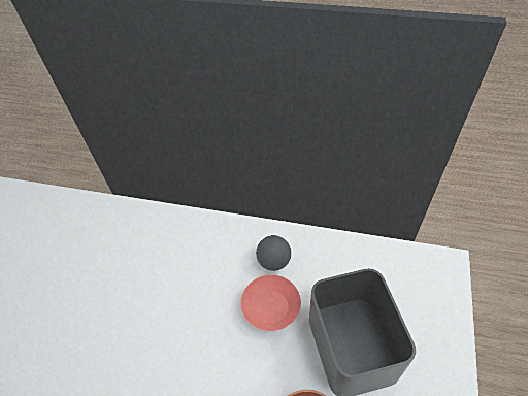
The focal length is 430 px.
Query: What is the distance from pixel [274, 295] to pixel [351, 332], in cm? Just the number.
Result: 12.6
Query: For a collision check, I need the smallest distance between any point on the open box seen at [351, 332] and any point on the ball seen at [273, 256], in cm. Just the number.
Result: 7.6
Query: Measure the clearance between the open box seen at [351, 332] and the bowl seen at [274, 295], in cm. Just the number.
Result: 1.4
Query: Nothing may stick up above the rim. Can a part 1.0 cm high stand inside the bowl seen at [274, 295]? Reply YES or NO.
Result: YES
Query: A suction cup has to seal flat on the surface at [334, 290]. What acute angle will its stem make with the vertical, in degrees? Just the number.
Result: 90
